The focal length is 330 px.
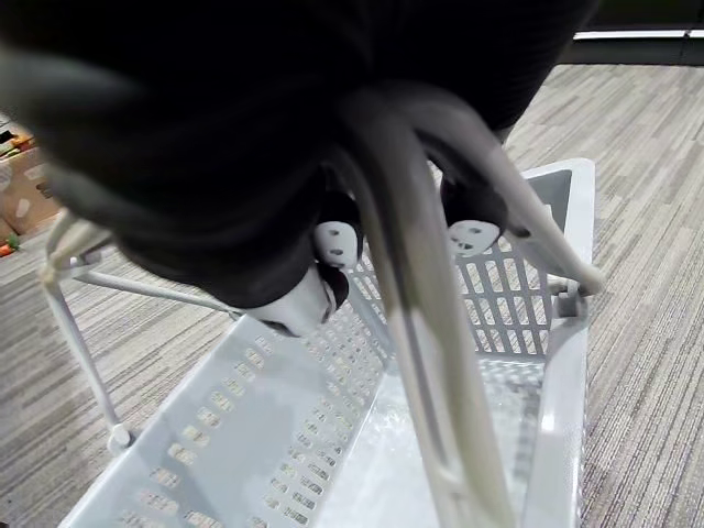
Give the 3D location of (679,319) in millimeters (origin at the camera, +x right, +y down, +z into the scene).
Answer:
(550, 70, 537)

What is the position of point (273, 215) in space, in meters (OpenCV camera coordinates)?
(-0.015, -0.013, 0.070)

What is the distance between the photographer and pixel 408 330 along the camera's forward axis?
7.1cm

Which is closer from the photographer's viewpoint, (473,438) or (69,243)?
(473,438)

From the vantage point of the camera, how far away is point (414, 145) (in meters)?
0.066

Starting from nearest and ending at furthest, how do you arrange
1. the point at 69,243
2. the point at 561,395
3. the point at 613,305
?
1. the point at 561,395
2. the point at 69,243
3. the point at 613,305

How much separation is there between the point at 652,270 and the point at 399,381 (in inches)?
22.45

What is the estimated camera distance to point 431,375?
2.80 inches

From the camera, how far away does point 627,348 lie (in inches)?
20.48

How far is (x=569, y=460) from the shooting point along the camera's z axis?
12.3 cm

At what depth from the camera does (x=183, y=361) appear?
78.9 cm

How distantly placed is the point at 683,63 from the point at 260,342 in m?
1.964

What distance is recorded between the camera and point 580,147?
39.91 inches

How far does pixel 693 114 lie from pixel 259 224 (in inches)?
60.22

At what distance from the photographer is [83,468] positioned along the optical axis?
0.667 metres

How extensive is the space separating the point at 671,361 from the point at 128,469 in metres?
0.687

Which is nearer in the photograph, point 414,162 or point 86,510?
point 414,162

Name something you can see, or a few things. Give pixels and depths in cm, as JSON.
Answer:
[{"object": "grey basket", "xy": [219, 439], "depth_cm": 26.6}, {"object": "handles", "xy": [424, 330], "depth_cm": 7.0}]
